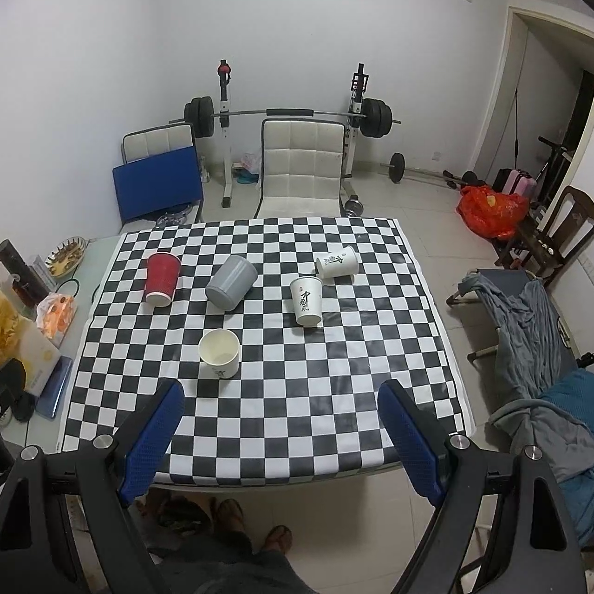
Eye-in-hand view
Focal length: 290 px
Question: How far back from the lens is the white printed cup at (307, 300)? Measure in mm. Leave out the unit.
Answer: 599

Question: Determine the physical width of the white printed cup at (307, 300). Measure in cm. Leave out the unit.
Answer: 6

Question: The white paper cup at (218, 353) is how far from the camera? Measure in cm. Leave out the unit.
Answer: 50

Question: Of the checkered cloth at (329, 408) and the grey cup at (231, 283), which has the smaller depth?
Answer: checkered cloth

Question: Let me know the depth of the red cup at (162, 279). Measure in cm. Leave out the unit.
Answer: 63

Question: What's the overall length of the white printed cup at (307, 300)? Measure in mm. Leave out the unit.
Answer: 111

